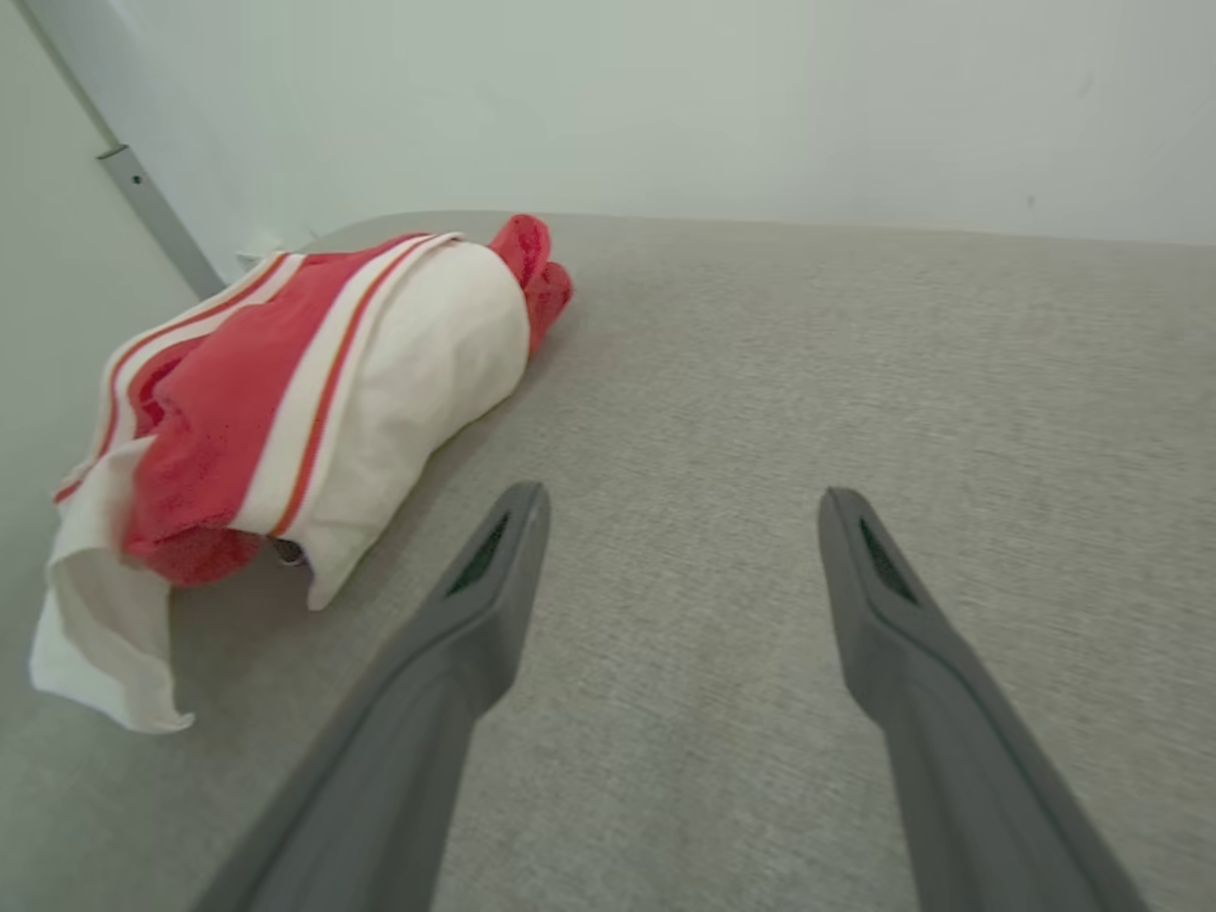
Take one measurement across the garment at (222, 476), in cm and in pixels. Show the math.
Actual span: about 18.9 cm
Edges: (37, 690), (434, 233)
Span in pixels = sqrt((434 - 37)^2 + (690 - 233)^2) = 605 px
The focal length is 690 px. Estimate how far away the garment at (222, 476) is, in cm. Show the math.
Distance = focal length * actual span / span in pixels = 690 * 18.9 / 605 = 21.6 cm
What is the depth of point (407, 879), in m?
0.061
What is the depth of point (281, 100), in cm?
90.7
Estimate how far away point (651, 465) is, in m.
0.246
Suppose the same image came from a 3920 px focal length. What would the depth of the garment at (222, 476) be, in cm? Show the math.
Distance = focal length * actual span / span in pixels = 3920 * 18.9 / 605 = 122.5 cm
